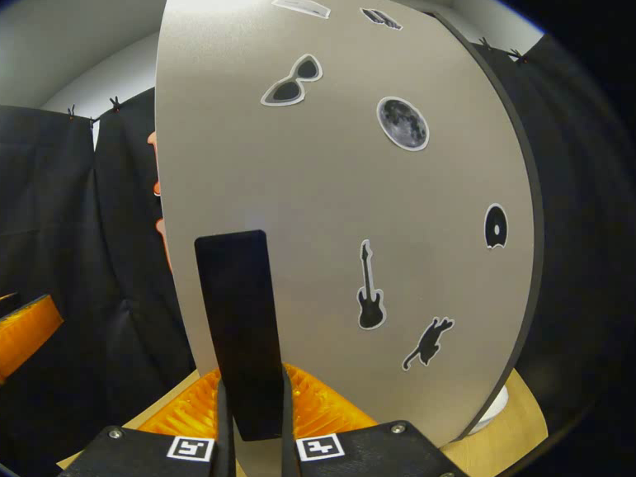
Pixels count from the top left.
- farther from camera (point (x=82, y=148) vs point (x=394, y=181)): point (x=82, y=148)
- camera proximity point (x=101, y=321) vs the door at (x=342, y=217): the door at (x=342, y=217)
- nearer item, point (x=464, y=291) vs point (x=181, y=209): point (x=181, y=209)
